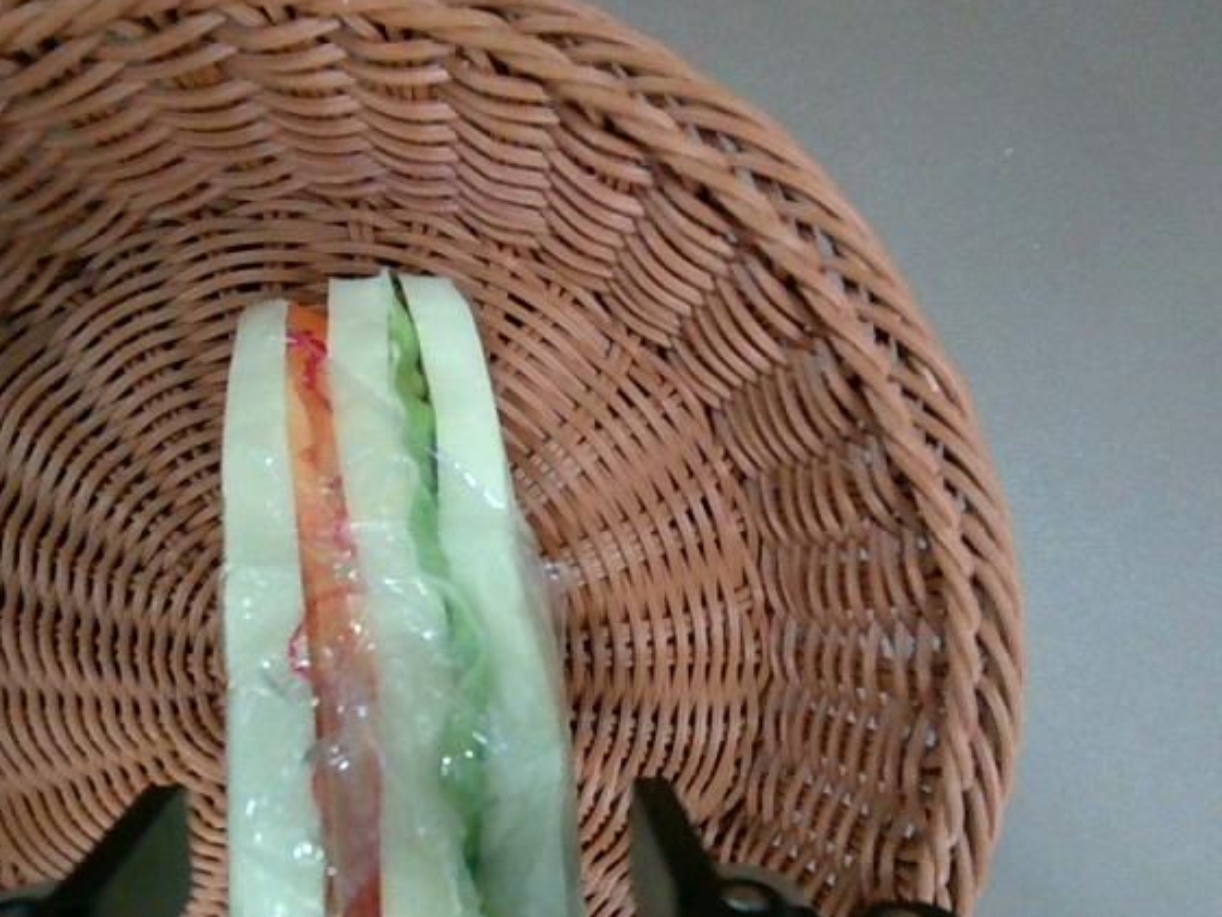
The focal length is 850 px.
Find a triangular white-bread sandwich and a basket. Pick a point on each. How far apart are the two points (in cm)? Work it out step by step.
Triangular white-bread sandwich: at (406, 894), depth ≈ 10.7 cm
Basket: at (77, 175), depth ≈ 17.2 cm
Difference in the image plane ≈ 14.2 cm
Depth difference = 17.2 - 10.7 = 6.5 cm
Straight-line distance = √(difference in the image plane² + depth difference²) = √(14.2² + 6.5²) = 15.6 cm
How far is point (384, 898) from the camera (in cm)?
10.6
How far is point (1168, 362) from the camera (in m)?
0.209
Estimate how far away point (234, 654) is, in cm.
12.2
